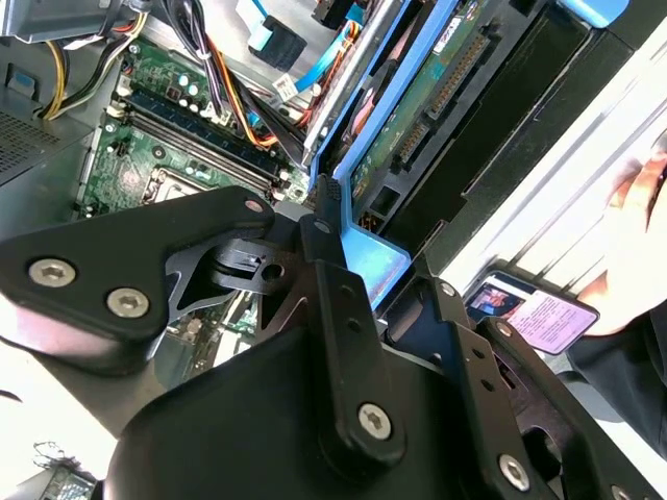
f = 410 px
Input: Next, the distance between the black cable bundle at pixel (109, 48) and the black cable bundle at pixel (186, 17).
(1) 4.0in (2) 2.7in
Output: 1
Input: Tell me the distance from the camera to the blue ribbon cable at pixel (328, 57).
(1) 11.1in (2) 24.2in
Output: 1
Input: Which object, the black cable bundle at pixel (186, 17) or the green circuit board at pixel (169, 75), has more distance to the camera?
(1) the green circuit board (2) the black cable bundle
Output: 1
